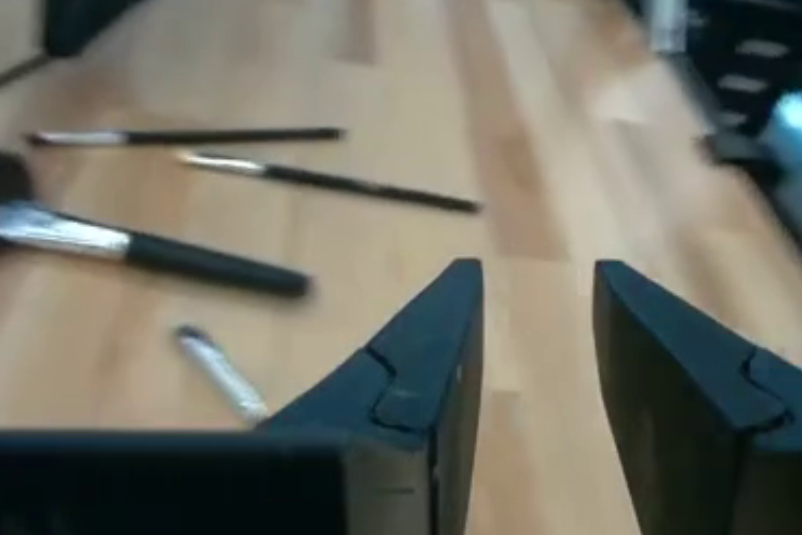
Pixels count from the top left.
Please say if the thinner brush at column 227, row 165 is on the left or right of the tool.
left
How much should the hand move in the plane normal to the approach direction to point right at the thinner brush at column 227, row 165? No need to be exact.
left: 13 cm / down: 5 cm
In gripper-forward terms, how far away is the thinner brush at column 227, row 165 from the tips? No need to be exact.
approx. 21 cm
